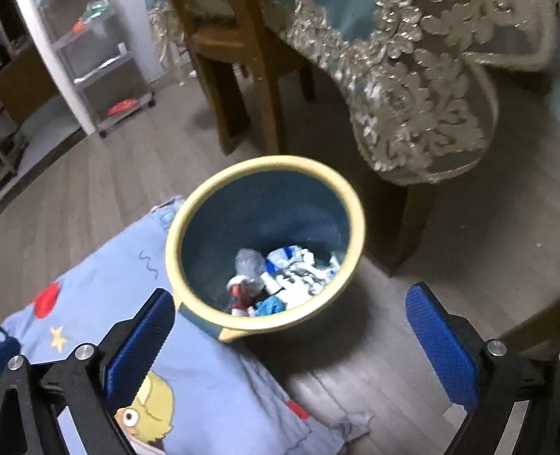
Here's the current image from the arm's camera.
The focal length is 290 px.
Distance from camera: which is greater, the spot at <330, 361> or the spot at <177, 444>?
the spot at <330, 361>
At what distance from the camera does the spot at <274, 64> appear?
43.2cm
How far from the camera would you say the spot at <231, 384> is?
27.6cm
